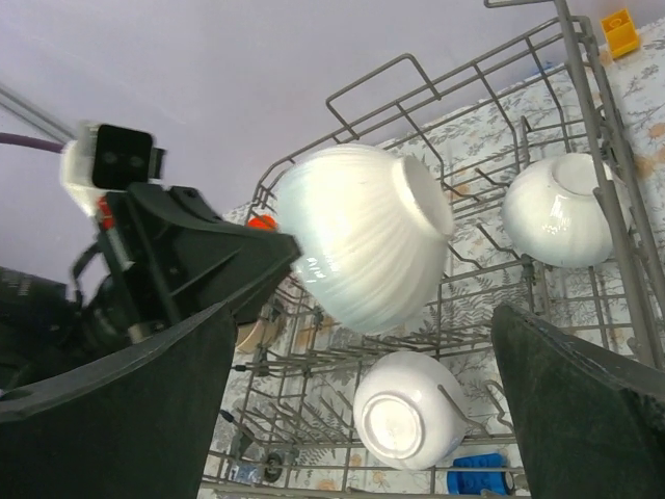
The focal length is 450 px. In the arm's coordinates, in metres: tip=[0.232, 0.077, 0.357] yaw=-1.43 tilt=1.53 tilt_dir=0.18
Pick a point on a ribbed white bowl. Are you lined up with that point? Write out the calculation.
Ribbed white bowl: at (365, 213)
Going straight down, the gripper lands at: (618, 476)
Offset right in the picture ≈ -0.021 m
Offset up in the picture ≈ 0.074 m
Picture right, in the arm's axes = (cos(yaw), sin(yaw)) = (cos(-1.43), sin(-1.43)) = (0.140, -0.990)
Picture up, in the arm's axes = (-sin(yaw), cos(yaw)) = (0.990, 0.140)
Move = offset right × picture right + offset up × picture up = -0.021 × (0.140, -0.990) + 0.074 × (0.990, 0.140) = (0.070, 0.031) m
New position = tip + move = (0.232, 0.077) + (0.070, 0.031) = (0.302, 0.108) m
Distance to move = √(0.070² + 0.031²) = 0.077 m
Lined up (within 0.02 m)? 0.077 ≥ 0.02, so no
